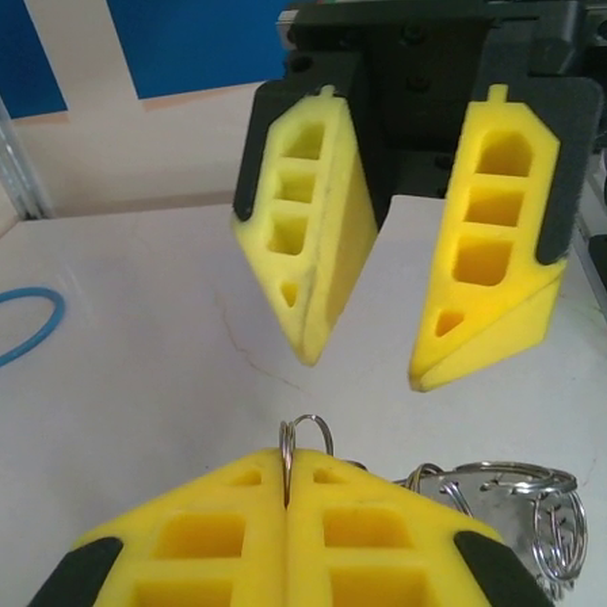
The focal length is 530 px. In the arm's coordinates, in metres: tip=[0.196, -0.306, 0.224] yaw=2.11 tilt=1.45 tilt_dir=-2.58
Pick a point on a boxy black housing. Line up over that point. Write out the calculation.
Boxy black housing: pixel (483, 11)
Spot straight below the gripper: below the image
Offset right in the image ≈ 0.059 m
Offset up in the image ≈ 0.078 m
Image right, in the arm's axes = (cos(yaw), sin(yaw)) = (cos(2.11), sin(2.11)) = (-0.513, 0.858)
Image up, in the arm's axes = (-sin(yaw), cos(yaw)) = (-0.858, -0.513)
Move = offset right × image right + offset up × image up = 0.059 × (-0.513, 0.858) + 0.078 × (-0.858, -0.513) = (-0.097, 0.011) m
Goal = tip + move = (0.196, -0.306) + (-0.097, 0.011) = (0.099, -0.295) m
Length of the move = √((-0.097)² + 0.011²) = 0.098 m
Lined up before moving (within 0.02 m)? 0.098 ≥ 0.02, so no
